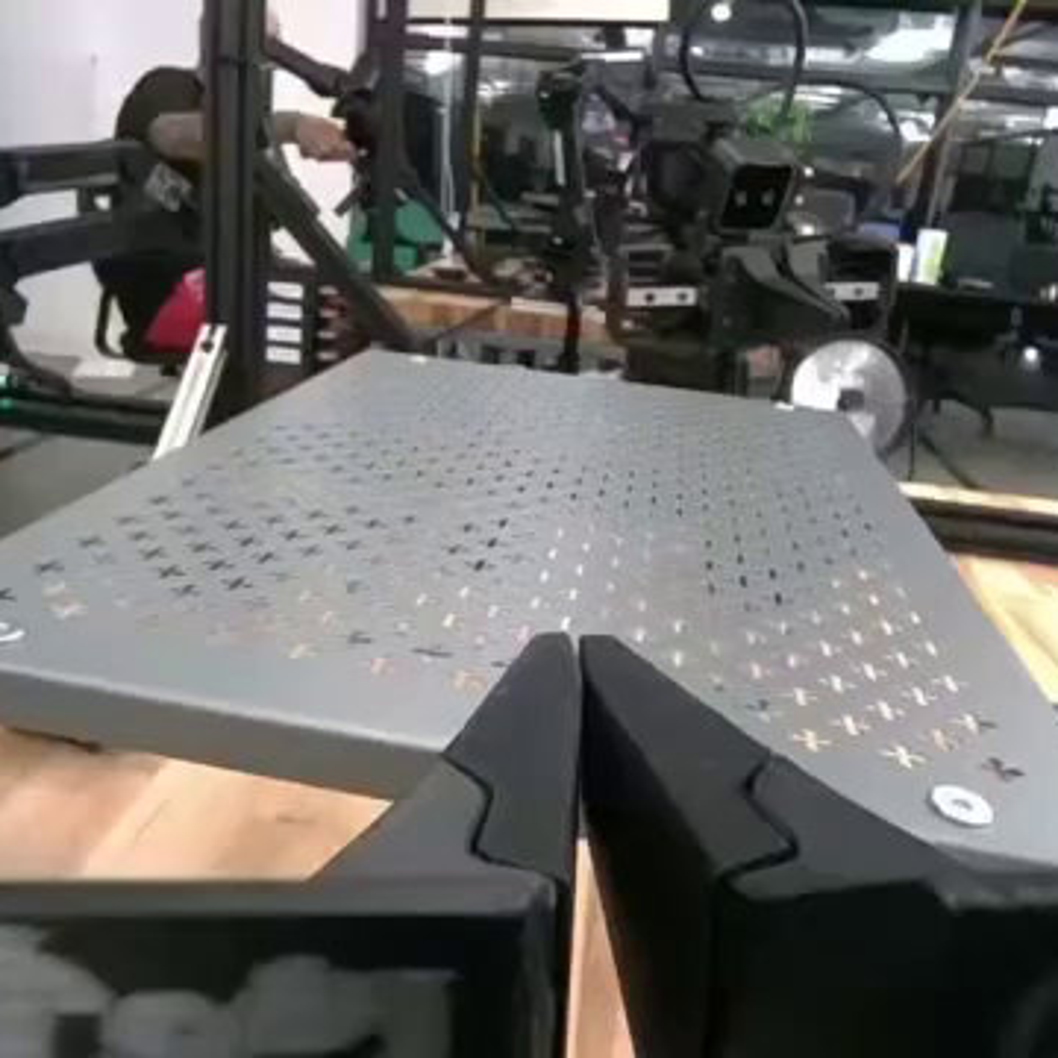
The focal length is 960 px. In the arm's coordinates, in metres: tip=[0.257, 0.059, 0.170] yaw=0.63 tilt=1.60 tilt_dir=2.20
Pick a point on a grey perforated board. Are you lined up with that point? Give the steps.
Grey perforated board: pixel (265, 612)
Where the gripper would land, going straight down: (577, 945)
Offset right in the image ≈ -0.059 m
Offset up in the image ≈ 0.082 m
Image right, in the arm's axes = (cos(yaw), sin(yaw)) = (cos(0.63), sin(0.63)) = (0.808, 0.589)
Image up, in the arm's axes = (-sin(yaw), cos(yaw)) = (-0.589, 0.808)
Move = offset right × image right + offset up × image up = -0.059 × (0.808, 0.589) + 0.082 × (-0.589, 0.808) = (-0.096, 0.032) m
New position = tip + move = (0.257, 0.059) + (-0.096, 0.032) = (0.161, 0.091) m
Distance to move = √((-0.096)² + 0.032²) = 0.101 m
Lined up (within 0.02 m)? 0.101 ≥ 0.02, so no
